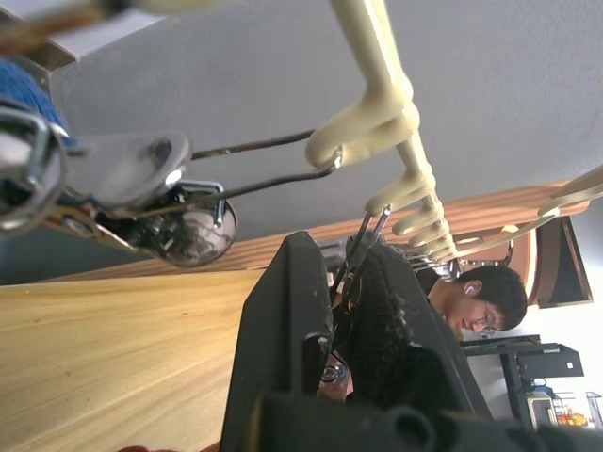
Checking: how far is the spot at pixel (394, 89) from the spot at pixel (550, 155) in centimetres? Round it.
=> 47 cm
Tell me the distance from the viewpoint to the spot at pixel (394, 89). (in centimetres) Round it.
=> 8 cm
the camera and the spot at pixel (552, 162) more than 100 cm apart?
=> No
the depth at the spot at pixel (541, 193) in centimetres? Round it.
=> 43 cm
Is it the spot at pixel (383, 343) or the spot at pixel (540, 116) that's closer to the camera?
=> The spot at pixel (383, 343)
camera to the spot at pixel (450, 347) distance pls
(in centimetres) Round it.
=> 7 cm
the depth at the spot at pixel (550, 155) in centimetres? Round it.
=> 45 cm
